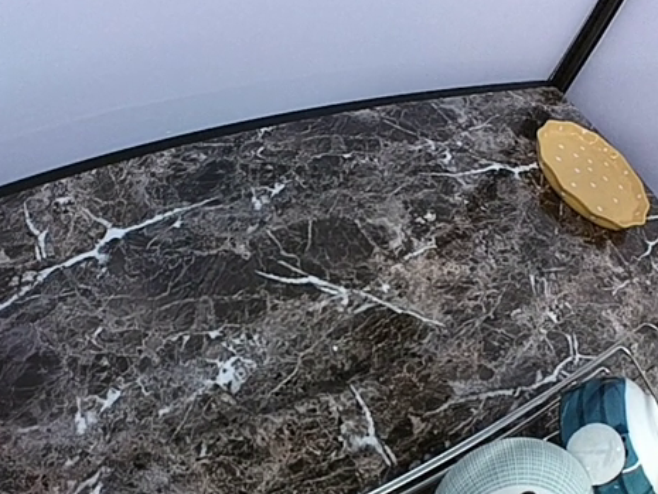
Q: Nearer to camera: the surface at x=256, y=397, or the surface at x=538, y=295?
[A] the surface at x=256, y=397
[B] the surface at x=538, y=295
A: A
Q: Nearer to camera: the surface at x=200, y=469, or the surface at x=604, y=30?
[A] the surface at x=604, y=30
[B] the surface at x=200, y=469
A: B
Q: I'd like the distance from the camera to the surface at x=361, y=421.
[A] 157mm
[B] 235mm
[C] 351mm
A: C
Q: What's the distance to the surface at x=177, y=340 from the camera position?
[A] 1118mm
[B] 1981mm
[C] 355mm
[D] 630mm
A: C
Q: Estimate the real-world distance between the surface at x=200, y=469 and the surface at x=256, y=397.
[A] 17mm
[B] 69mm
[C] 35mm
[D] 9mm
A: B
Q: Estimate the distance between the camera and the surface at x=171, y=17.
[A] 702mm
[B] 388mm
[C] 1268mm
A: B
